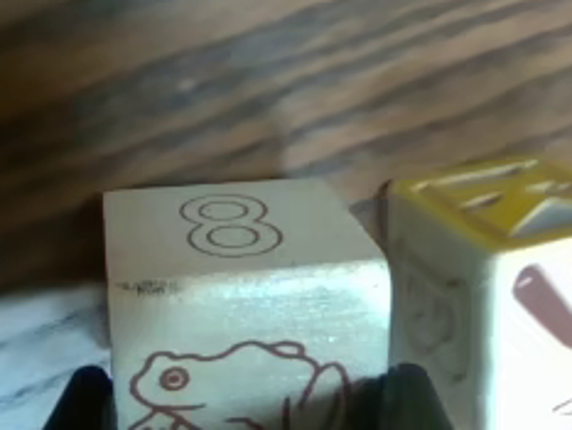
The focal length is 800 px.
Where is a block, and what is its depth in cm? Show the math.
Pixel: (244, 261)
Edges: (114, 355), (386, 336)
Apparent size = sqrt((386 - 114)**2 + (355 - 336)**2) = 273 px
Actual size ~ 3.0 cm
Depth = focal length * actual size / apparent size = 800 * 3.0 / 273 = 8.8 cm
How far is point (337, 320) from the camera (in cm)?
8.9
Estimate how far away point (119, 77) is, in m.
0.11
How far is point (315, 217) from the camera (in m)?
0.10
